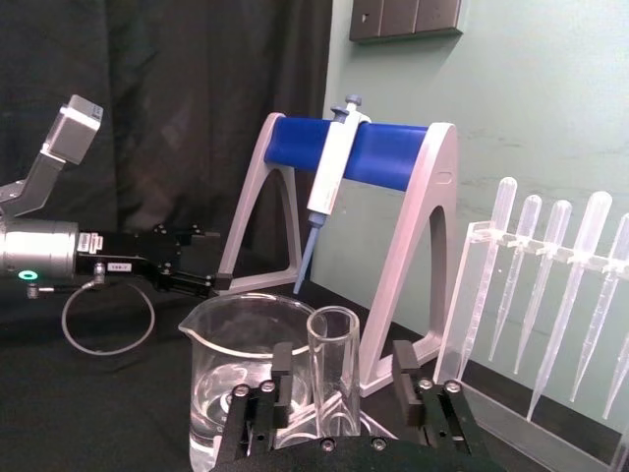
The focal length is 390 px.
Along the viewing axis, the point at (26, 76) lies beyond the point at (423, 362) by 18.4cm.
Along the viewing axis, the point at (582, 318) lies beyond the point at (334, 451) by 55.1cm.
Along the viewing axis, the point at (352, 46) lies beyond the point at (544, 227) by 25.4cm.
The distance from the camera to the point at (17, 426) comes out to 30.1cm.
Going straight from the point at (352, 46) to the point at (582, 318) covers 73.9cm.
